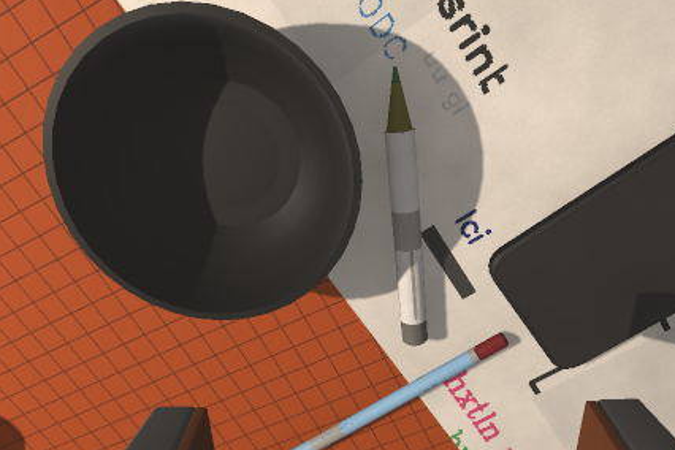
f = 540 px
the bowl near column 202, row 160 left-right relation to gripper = left
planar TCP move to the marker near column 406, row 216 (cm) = right by 1.1, up by 1.1
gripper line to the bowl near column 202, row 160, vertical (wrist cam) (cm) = up by 3.1
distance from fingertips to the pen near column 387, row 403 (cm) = 15.2
